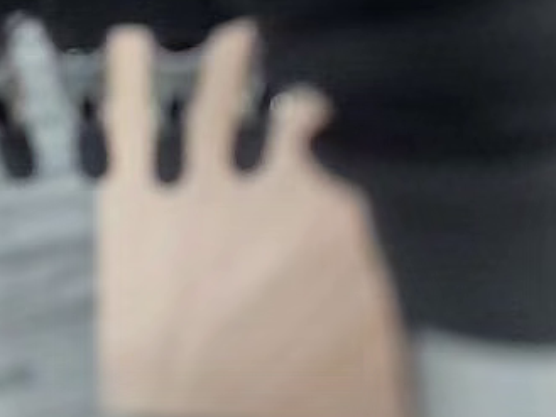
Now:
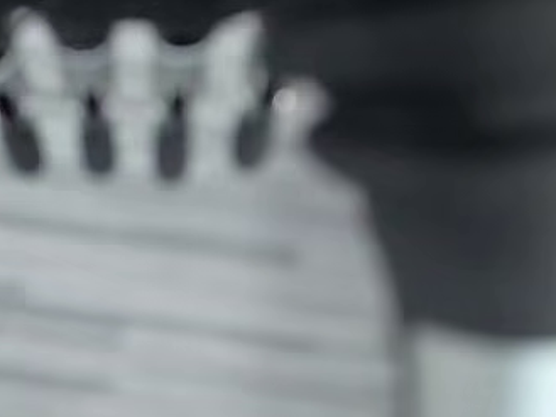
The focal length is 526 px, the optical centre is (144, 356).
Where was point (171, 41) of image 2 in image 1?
on the gripper
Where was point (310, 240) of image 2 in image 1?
[45, 353]
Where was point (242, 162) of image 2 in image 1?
on the gripper
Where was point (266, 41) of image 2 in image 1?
on the gripper
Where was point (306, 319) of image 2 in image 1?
out of view
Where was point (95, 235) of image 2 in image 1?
out of view
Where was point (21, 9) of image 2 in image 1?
on the gripper
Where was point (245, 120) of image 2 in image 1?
on the gripper
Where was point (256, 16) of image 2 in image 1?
on the gripper
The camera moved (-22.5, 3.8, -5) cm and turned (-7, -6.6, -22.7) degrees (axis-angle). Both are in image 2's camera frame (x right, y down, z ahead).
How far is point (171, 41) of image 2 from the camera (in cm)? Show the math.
In image 1: it moves with the camera, so can't triangulate
Depth by eye ≈ 9.8 cm
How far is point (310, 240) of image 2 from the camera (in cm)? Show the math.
In image 1: (45, 353)
Lens distortion: small
Without the rotation = (45, 353) rotated by (7, 6.6, 22.7) degrees = (126, 264)
Shift in x = 126 - 310 = -184 px
Pixels from centre = 126 - 144 = -18 px
Depth = (focal length * move right - pixels from centre * move ahead) / shift = (526 * (-22.5) - (-18) * (-5)) / (-184) = (-11835 - 90) / (-184) = -11925 / (-184) = 64.8 cm
